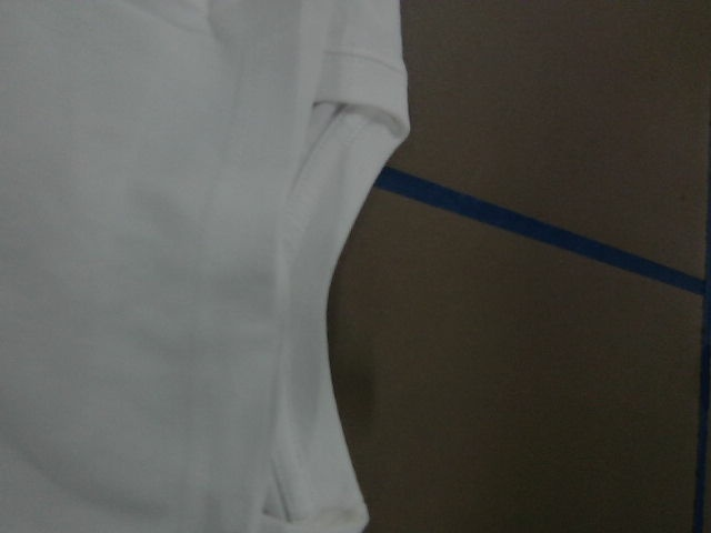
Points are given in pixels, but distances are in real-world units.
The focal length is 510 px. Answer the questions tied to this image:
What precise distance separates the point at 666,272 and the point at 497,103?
5.94 inches

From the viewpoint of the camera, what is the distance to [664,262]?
298 millimetres

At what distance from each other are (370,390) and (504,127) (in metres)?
0.137

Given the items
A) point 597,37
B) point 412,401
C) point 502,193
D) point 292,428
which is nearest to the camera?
point 292,428

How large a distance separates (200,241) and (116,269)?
2.6 centimetres

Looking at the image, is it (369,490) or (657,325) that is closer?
(369,490)

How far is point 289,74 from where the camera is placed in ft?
0.598

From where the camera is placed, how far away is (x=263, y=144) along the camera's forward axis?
6.87 inches

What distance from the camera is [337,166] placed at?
191 millimetres

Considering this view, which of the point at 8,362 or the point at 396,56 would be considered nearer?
the point at 8,362

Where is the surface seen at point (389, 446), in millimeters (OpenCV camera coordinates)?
(12, 69, 195)

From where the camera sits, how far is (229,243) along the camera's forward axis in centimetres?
16.6

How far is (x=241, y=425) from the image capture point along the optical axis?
0.545 feet

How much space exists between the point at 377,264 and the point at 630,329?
0.163 metres

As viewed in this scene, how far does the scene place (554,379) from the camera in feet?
0.798

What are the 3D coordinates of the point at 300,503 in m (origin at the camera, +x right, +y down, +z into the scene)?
(-0.019, 0.081, 0.174)

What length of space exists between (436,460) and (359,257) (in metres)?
0.087

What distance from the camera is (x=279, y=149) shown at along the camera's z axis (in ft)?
0.581

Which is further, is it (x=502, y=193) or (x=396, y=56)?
(x=502, y=193)

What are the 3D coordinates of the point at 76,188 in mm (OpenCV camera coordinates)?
(-80, -22, 145)

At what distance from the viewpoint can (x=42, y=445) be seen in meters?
0.139

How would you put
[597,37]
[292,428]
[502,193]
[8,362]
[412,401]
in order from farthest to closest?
1. [597,37]
2. [502,193]
3. [412,401]
4. [292,428]
5. [8,362]

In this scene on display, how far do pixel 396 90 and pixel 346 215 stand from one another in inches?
2.33
